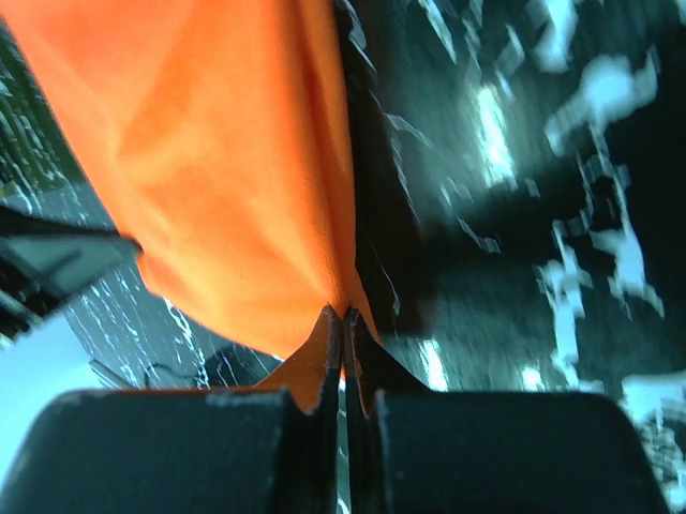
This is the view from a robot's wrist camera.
Question: So how far is the point at 608,316 from the cloth near 214,161?
Answer: 148mm

Question: So how far is the point at 456,201 from the point at 79,210?
Answer: 364mm

Question: So how far is the point at 190,296 from the point at 159,148?
Answer: 93mm

Question: So how far is the point at 302,303 from the point at 389,27?
Answer: 107mm

Question: Which is closer to the camera if you compare the point at 190,296 and the cloth near 214,161?
Answer: the cloth near 214,161

Question: Find the distance between the point at 302,303 and the camera.
Answer: 174mm

